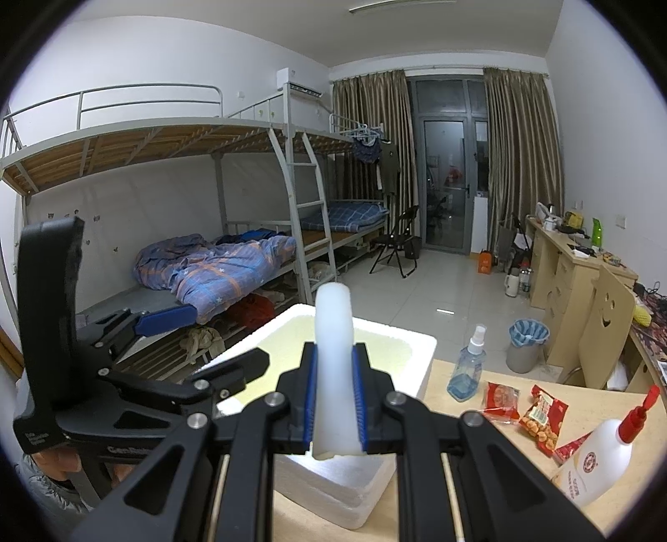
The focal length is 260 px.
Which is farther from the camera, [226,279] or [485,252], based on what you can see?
[485,252]

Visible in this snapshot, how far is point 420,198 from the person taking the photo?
3345 mm

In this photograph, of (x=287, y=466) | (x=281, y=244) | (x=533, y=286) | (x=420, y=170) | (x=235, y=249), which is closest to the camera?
(x=287, y=466)

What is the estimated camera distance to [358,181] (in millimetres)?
3633

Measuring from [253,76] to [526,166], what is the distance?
11.432ft

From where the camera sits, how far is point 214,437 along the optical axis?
0.205 ft

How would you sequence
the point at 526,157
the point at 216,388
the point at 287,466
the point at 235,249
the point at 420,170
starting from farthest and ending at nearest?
the point at 420,170, the point at 526,157, the point at 235,249, the point at 287,466, the point at 216,388

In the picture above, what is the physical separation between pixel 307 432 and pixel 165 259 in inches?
77.73

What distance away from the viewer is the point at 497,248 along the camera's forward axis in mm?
2585

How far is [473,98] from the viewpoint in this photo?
7.856ft

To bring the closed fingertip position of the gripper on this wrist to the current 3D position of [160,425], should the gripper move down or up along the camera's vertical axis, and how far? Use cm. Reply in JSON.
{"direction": "down", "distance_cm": 2.3}

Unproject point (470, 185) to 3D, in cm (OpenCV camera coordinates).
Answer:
(185.1, -133.8, 294.6)

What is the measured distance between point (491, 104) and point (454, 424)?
376.0 cm

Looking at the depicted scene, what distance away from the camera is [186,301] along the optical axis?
1.158 m

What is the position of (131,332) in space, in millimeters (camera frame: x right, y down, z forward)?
(-153, 36, 147)

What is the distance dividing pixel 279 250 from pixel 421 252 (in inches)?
98.13

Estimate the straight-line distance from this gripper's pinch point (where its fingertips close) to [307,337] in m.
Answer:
0.180

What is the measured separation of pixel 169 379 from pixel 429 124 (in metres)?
4.039

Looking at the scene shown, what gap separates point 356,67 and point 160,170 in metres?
3.247

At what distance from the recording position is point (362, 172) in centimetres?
353.5

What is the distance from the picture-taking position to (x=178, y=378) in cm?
133.3

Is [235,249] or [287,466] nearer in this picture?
[287,466]

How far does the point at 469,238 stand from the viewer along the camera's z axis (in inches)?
124.66

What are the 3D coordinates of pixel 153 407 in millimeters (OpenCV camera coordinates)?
(-87, 59, 90)

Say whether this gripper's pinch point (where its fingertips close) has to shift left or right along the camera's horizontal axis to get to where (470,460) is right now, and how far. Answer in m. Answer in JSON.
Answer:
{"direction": "right", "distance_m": 0.037}

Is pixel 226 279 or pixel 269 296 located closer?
pixel 226 279

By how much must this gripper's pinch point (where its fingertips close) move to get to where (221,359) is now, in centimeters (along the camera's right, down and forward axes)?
(-10.9, 3.6, 9.3)
